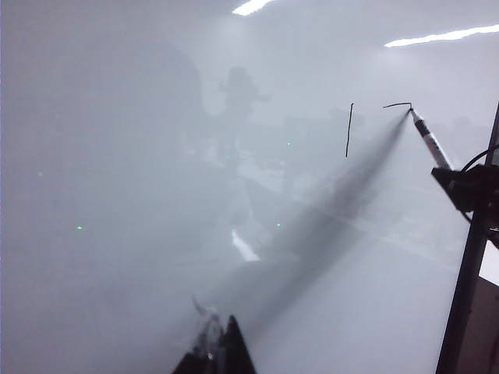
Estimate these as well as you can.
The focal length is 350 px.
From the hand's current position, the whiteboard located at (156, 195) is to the left.
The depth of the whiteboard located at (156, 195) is 15.2 inches.
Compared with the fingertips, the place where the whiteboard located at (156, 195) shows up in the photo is higher.
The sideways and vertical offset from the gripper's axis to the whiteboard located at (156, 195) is 4.0 inches left and 4.5 inches down.
